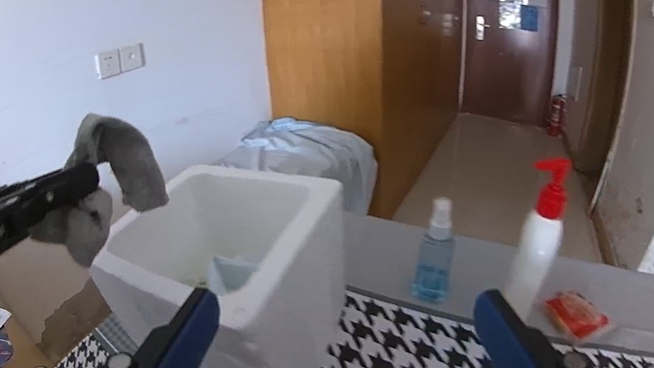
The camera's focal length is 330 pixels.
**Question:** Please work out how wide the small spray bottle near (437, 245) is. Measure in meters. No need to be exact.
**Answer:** 0.04m

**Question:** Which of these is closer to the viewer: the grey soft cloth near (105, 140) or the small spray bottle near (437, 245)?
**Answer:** the grey soft cloth

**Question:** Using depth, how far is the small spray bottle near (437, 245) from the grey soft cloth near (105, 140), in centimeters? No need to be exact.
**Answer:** 31cm

